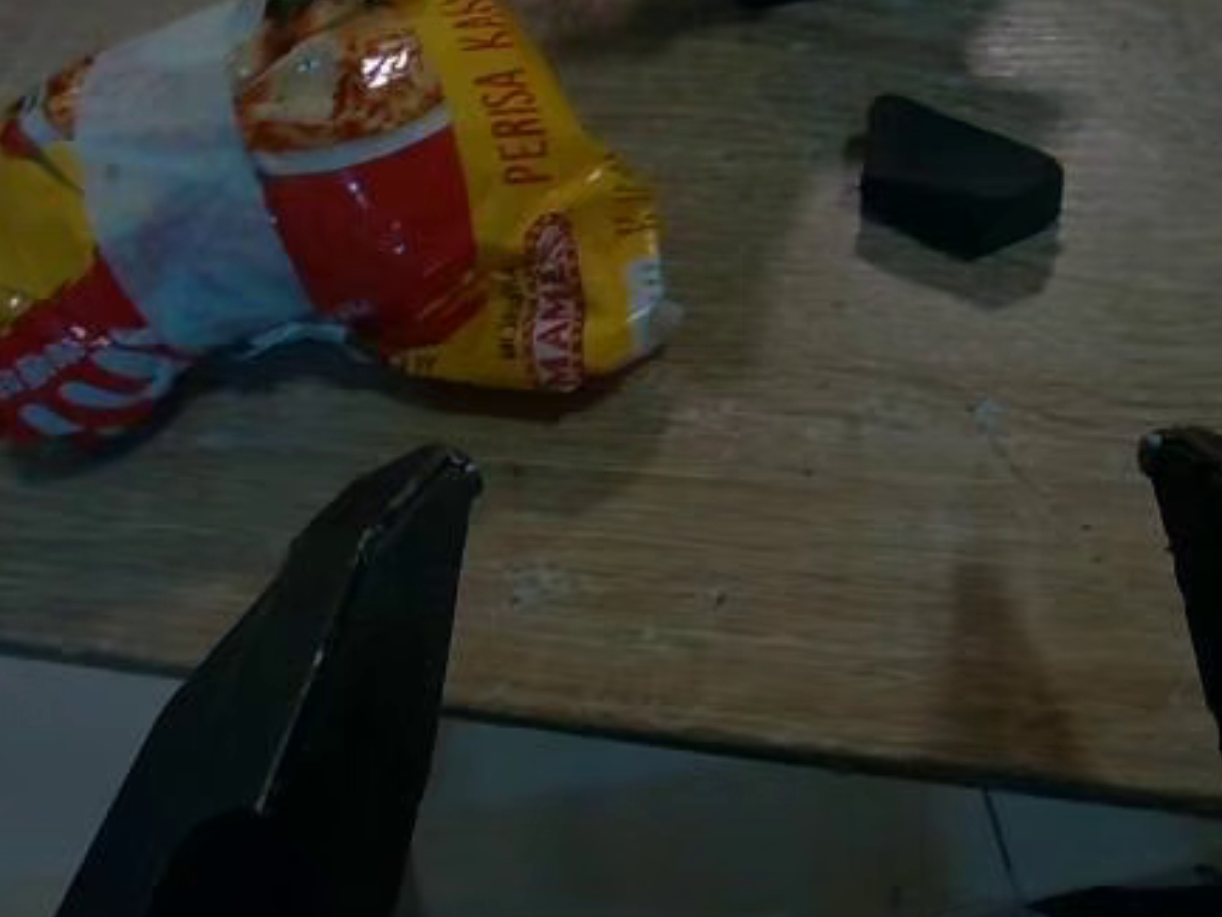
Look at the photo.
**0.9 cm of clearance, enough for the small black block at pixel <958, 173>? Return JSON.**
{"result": false}

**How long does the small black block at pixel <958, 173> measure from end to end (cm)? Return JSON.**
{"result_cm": 3.1}

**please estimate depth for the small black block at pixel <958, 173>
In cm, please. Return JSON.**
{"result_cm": 17.3}

